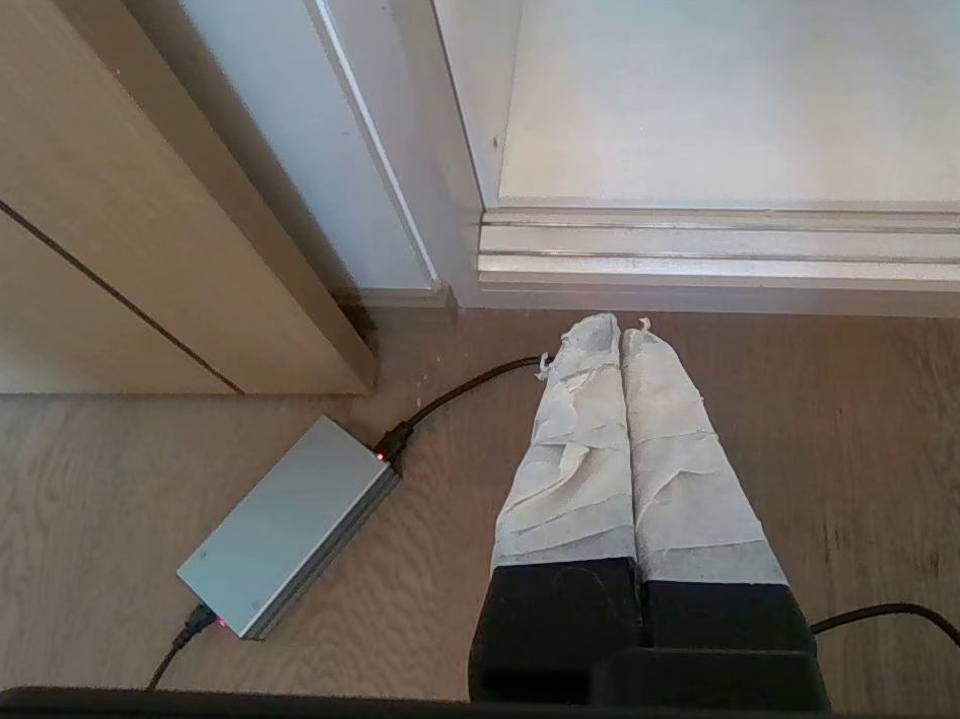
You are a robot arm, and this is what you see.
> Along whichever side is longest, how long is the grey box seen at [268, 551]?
211 millimetres
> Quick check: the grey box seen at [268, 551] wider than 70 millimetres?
yep
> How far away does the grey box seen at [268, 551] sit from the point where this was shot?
660 millimetres
